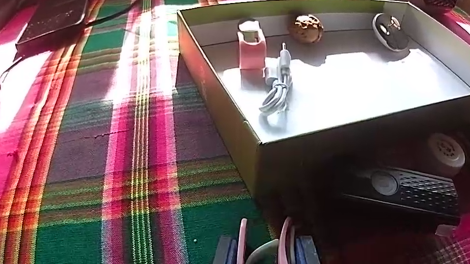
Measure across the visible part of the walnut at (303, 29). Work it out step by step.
Real span: about 2.7 cm
Endpoints: (288, 29), (323, 29)
Apparent span = 323 - 288 = 35 px
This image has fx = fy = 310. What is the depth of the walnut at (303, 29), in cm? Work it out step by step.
Depth = focal length * real span / apparent span = 310 * 2.7 / 35 = 23.9 cm
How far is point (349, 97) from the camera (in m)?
0.207
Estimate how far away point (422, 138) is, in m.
0.167
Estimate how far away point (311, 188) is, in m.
0.155
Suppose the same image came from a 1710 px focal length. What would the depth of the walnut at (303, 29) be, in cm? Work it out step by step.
Depth = focal length * real span / apparent span = 1710 * 2.7 / 35 = 131.9 cm
